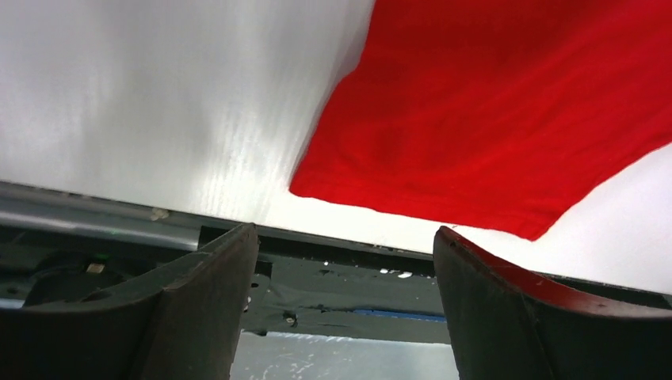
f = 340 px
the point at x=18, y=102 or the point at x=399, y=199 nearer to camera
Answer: Going with the point at x=18, y=102.
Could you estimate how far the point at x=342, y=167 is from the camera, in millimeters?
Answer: Depth: 171 mm.
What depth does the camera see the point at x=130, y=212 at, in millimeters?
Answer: 187 mm from the camera.
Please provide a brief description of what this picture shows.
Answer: A piece of red fabric lies on a white surface, with two dark gripper fingers at the bottom of the view and dark equipment beyond the surface's edge.
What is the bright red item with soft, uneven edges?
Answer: A piece of fabric
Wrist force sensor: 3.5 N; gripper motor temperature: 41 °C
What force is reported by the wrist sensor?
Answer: 3.5 N
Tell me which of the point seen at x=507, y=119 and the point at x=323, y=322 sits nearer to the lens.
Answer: The point seen at x=507, y=119 is closer to the camera.
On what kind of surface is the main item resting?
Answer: A smooth white surface
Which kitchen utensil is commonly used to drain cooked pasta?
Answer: A colander
